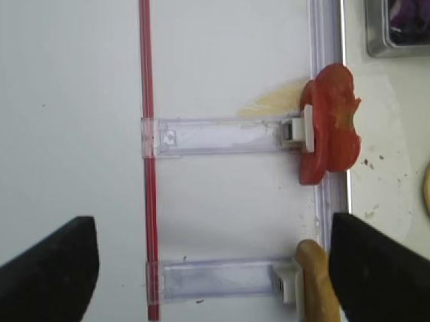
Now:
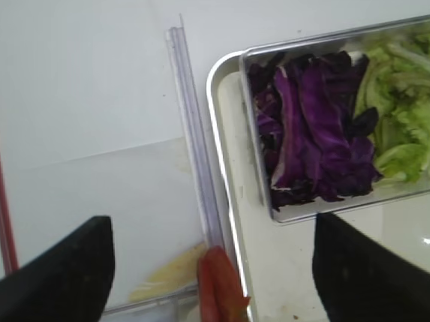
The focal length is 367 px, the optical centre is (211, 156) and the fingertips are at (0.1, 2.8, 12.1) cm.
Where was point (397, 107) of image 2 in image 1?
out of view
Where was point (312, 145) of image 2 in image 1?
out of view
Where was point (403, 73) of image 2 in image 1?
out of view
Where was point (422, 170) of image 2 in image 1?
out of view
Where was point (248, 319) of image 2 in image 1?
[353, 125]
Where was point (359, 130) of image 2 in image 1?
out of view
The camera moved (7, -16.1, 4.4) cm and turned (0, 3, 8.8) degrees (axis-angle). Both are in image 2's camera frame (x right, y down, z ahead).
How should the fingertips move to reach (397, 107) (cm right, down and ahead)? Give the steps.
Same point in image 1: out of view, so can't triangulate
Depth: about 30.6 cm
Right of the camera: about 15.3 cm
Down from the camera: about -4.0 cm
From the fingertips = (right, down, depth) - fingertips = (15.3, -4.0, 30.6) - (0.1, 2.8, 12.1) = (15.2, -6.8, 18.5) cm
Is that point where the fingertips would close? no
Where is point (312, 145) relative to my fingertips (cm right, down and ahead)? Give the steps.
Same point in image 1: out of view, so can't triangulate
Depth: about 28.7 cm
Right of the camera = (x - centre x) * depth / focal length = (312 - 211) * 28.7 / 367 = 7.9 cm
Down from the camera = (y - centre y) * depth / focal length = (145 - 156) * 28.7 / 367 = -0.9 cm
From the fingertips = (right, down, depth) - fingertips = (7.9, -0.9, 28.7) - (0.1, 2.8, 12.1) = (7.8, -3.7, 16.6) cm
Is that point where the fingertips would close? no
